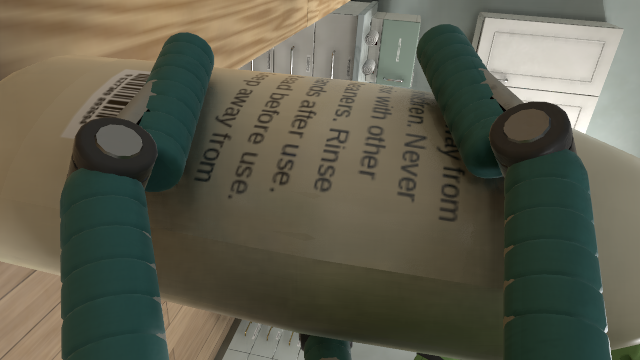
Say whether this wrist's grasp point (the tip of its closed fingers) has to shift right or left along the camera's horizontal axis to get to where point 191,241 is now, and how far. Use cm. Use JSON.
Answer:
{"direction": "left", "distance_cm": 2.8}

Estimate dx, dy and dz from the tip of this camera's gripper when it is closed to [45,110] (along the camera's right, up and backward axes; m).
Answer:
(-0.073, 0.002, 0.015)

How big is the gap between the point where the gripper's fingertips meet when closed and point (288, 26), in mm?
458

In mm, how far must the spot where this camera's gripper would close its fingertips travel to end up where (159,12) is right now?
190

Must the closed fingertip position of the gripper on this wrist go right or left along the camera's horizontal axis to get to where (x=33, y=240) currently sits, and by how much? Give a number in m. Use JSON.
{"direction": "left", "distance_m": 0.069}

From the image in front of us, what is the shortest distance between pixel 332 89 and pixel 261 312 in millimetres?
62

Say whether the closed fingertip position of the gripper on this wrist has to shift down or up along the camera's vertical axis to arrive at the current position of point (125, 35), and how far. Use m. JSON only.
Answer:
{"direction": "up", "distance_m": 0.064}

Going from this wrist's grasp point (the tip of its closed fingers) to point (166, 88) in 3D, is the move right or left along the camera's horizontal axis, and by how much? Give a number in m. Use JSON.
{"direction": "left", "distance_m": 0.034}

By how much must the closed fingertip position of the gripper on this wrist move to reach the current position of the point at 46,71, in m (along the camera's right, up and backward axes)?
(-0.081, 0.016, 0.001)

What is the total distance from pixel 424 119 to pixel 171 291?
0.074 metres

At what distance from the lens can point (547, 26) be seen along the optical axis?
196.7cm

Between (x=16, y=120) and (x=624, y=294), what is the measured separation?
0.150 m

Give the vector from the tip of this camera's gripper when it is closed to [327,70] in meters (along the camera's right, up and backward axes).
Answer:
(0.034, 0.475, -1.798)

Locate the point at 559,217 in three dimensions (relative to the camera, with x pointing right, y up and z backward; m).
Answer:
(0.038, -0.006, -0.068)

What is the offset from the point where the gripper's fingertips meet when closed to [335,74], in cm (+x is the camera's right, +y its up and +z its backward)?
(7.0, 45.7, -179.9)

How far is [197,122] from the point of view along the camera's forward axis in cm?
10.2

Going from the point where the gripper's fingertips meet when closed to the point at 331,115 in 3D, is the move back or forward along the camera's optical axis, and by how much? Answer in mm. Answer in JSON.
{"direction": "back", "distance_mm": 20}

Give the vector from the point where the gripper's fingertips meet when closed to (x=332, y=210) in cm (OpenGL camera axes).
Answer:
(0.3, -2.3, 3.6)

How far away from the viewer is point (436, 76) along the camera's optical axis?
0.346 feet

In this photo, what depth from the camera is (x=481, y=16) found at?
2112 mm
